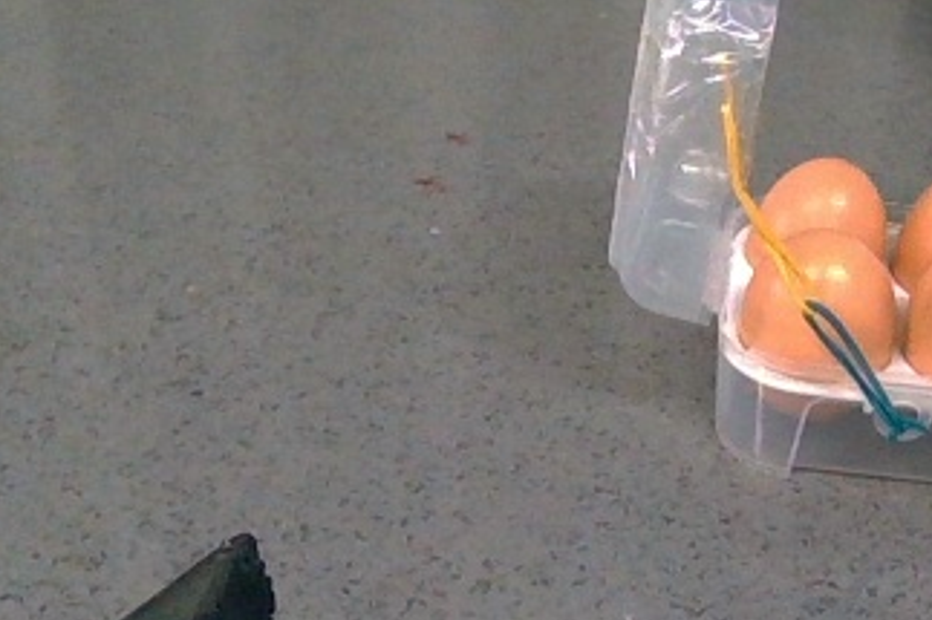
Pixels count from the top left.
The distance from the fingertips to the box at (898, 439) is 21.3 cm.
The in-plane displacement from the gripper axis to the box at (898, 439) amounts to 6.1 cm to the right and 10.7 cm down.
